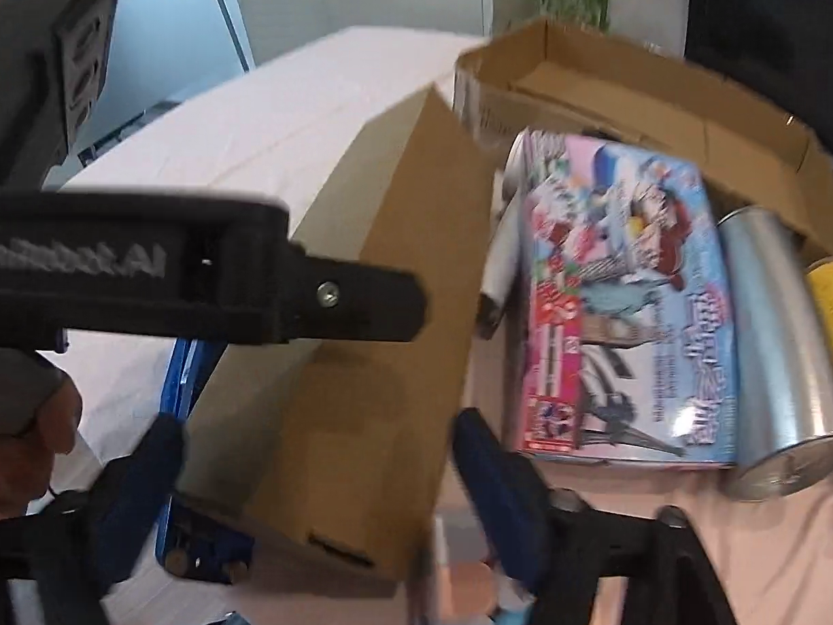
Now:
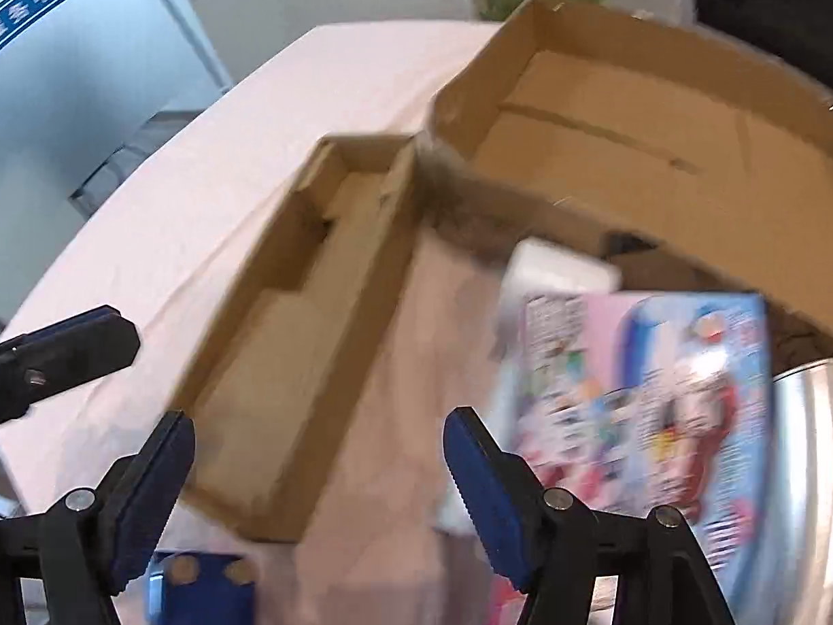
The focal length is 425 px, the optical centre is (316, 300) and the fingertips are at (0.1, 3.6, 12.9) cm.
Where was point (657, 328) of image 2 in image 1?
[621, 159]
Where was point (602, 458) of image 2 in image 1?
[594, 224]
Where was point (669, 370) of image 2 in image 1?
[634, 183]
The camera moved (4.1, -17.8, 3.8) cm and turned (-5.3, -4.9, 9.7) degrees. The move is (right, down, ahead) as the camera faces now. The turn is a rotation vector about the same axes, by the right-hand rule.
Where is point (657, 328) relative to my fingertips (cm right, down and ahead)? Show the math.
Same point in image 1: (621, 159)
Lens distortion: too large to triangulate
Estimated depth ≈ 17.0 cm
Right of the camera ≈ 18.0 cm
Down from the camera ≈ 1.5 cm
From the fingertips = (right, down, depth) - fingertips = (18.0, 1.5, 17.0) - (0.1, 3.6, 12.9) = (17.9, -2.1, 4.1) cm
Would closing now pinch that exact spot? no
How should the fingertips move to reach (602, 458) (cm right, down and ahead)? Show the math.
Same point in image 1: (594, 224)
Lens distortion: too large to triangulate
Estimated depth ≈ 16.5 cm
Right of the camera ≈ 14.3 cm
Down from the camera ≈ 7.9 cm
From the fingertips = (right, down, depth) - fingertips = (14.3, 7.9, 16.5) - (0.1, 3.6, 12.9) = (14.2, 4.3, 3.6) cm
Would closing now pinch that exact spot? no
